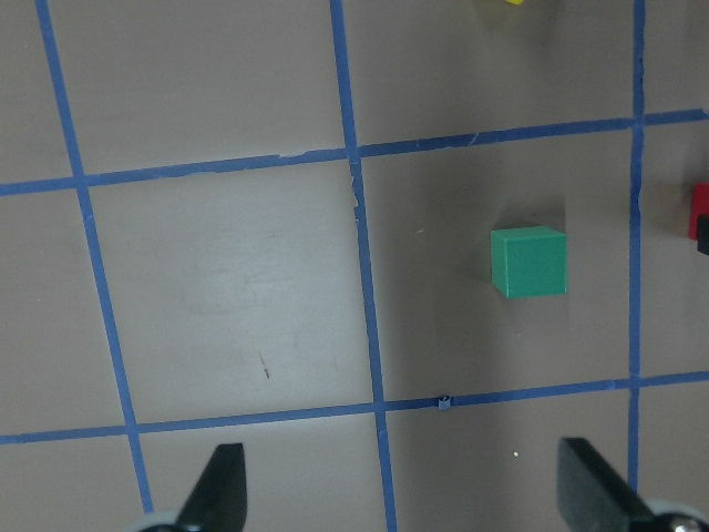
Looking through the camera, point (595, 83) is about 0.427 m away.
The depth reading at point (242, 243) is 0.459 m.
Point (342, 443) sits 0.500 m from the camera.
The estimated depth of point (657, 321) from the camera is 0.471 m.
